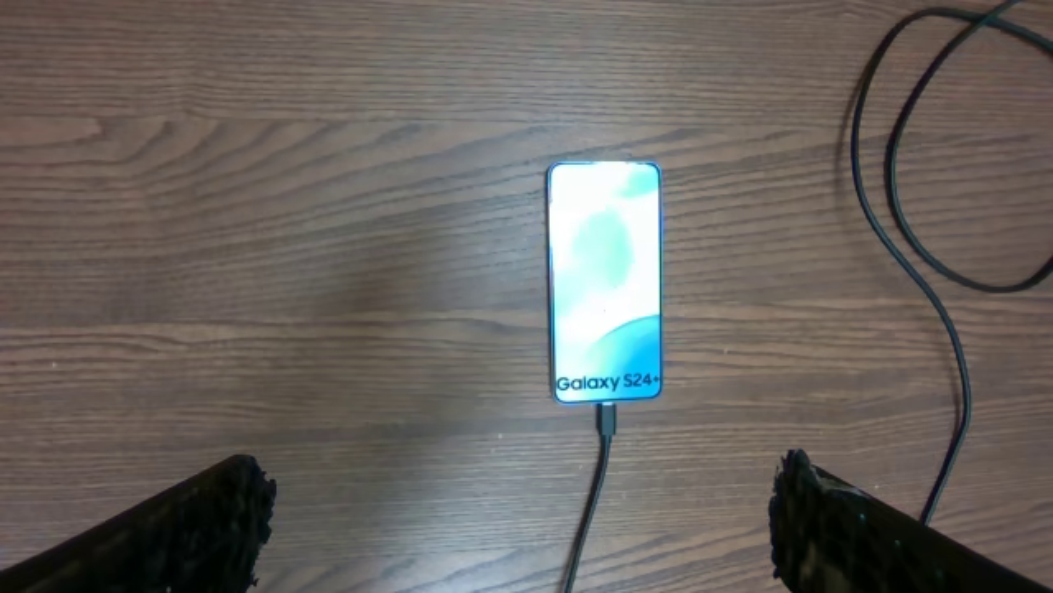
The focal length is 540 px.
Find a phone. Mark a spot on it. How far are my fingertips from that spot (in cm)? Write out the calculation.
Where the fingertips would meet: at (523, 486), depth ≈ 9.5 cm
Phone: at (604, 195), depth ≈ 34.6 cm
Ahead = object depth - fingertip depth = 34.6 - 9.5 = 25.1 cm
Right of the fingertips ≈ 5.0 cm
Down from the fingertips ≈ -10.0 cm
Total distance = √(ahead² + right² + down²) = √(25.1² + 5.0² + (-10.0)²) = 27.5 cm
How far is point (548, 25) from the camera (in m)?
0.345
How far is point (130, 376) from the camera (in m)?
0.325
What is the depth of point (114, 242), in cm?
31.9
